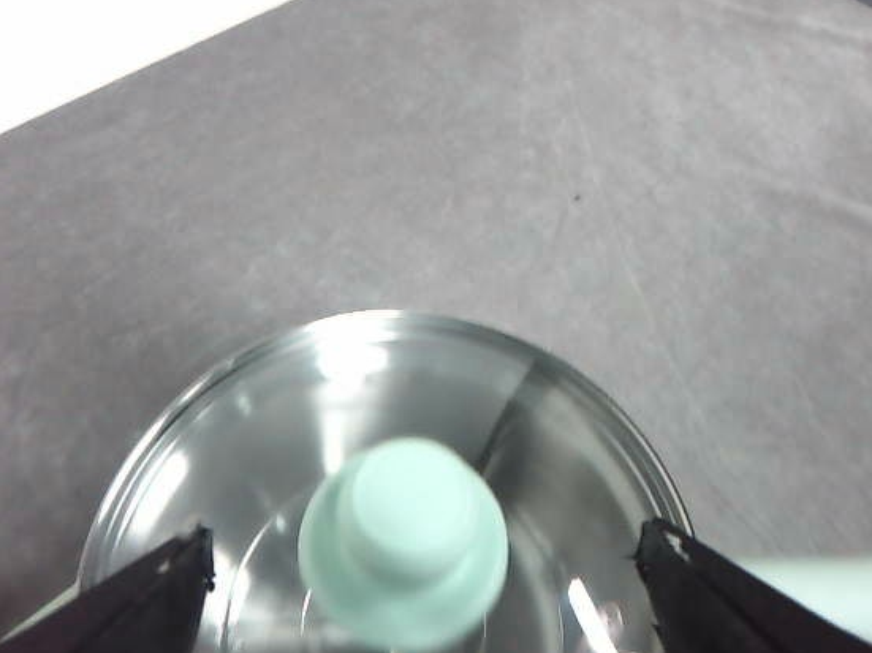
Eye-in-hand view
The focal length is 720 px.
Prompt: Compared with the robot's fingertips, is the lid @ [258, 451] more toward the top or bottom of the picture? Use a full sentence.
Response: The lid @ [258, 451] is closer to the top edge than the robot's fingertips.

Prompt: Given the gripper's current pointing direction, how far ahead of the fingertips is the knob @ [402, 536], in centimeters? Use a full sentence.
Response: The approach-axis offset between the TCP and the knob @ [402, 536] is 2.3 cm.

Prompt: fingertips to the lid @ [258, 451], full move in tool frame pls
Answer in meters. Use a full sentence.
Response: Using the gripper's own axes, the move from the fingertips to the lid @ [258, 451] is 0.052 m to the left, 0.027 m down and 0.089 m forward.

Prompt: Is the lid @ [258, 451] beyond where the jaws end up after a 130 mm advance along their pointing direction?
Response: no

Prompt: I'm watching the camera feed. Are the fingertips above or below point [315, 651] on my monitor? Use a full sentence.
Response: In the image, the fingertips are above point [315, 651].

